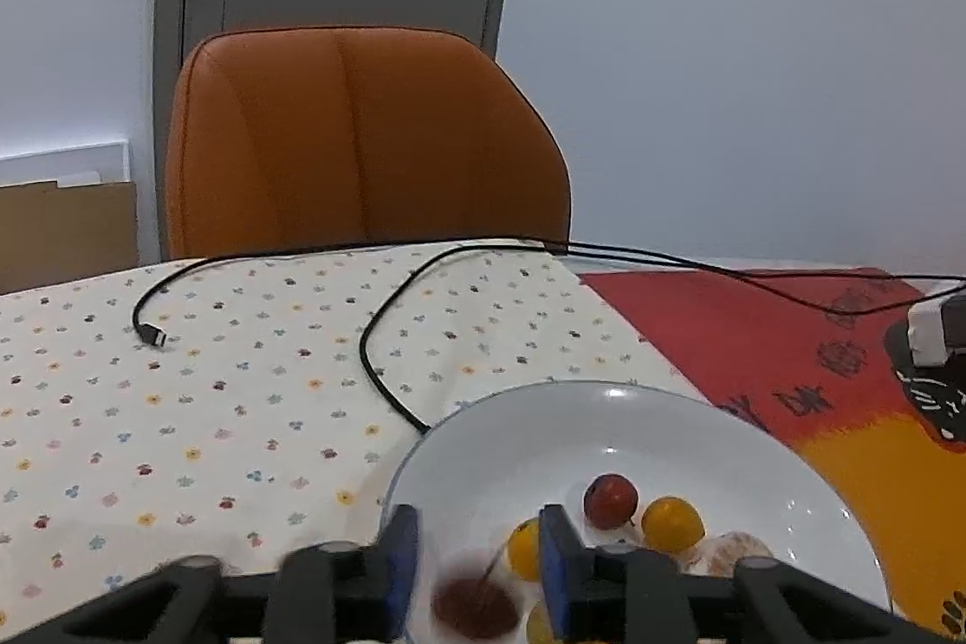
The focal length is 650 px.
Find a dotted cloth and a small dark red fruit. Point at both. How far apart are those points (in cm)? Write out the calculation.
Dotted cloth: pixel (0, 459), depth: about 24.2 cm
Small dark red fruit: pixel (611, 498), depth: about 25.7 cm
Gap in the image plane: about 28.2 cm
Depth gap = 25.7 - 24.2 = 1.5 cm
Distance = sqrt(gap in the image plane^2 + depth gap^2) = sqrt(28.2^2 + 1.5^2) = 28.2 cm
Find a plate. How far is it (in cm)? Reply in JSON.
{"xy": [520, 452], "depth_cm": 27.6}
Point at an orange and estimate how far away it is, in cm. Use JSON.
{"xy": [673, 525], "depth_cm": 25.0}
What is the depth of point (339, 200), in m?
0.593
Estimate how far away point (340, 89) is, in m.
0.577
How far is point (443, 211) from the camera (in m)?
0.671
